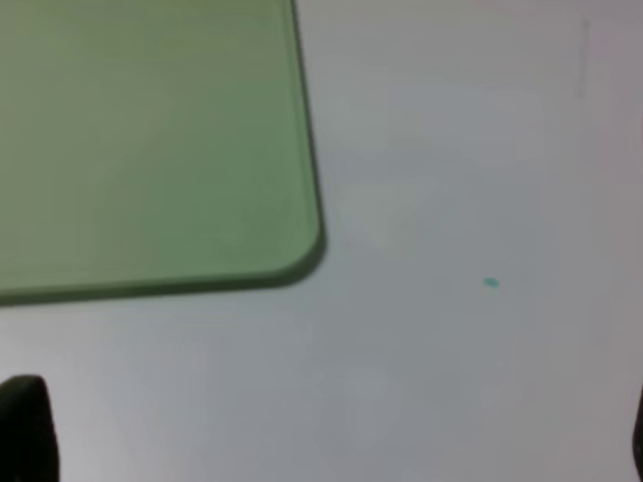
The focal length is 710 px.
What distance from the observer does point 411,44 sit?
0.513 meters

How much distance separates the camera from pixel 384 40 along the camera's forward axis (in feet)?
1.688

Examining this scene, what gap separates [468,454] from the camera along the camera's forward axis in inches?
14.03

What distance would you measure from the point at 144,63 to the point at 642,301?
347 millimetres

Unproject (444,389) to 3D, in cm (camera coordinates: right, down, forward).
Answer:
(6.4, 7.8, 37.4)

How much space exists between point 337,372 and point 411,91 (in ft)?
0.700

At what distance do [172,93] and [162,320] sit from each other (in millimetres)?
164

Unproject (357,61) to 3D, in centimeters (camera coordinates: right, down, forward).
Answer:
(2.5, -12.7, 50.1)

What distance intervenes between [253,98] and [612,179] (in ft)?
0.776

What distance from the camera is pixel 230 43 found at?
496 mm

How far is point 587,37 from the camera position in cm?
53.0

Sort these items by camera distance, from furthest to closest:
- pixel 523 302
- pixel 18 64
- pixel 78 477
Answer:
pixel 18 64 → pixel 523 302 → pixel 78 477

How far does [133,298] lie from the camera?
15.27 inches

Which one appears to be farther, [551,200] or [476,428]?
[551,200]

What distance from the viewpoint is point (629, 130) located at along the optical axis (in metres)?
0.482

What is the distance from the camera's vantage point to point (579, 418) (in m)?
0.371

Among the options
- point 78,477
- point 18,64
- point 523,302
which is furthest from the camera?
point 18,64

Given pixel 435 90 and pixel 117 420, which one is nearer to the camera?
pixel 117 420

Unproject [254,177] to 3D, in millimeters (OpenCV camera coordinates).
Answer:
(-41, -39, 434)

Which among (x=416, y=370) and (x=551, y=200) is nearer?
(x=416, y=370)

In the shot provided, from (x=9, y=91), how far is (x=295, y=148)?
0.616 ft

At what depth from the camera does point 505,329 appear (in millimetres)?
395

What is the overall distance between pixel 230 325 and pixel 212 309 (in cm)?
1.3
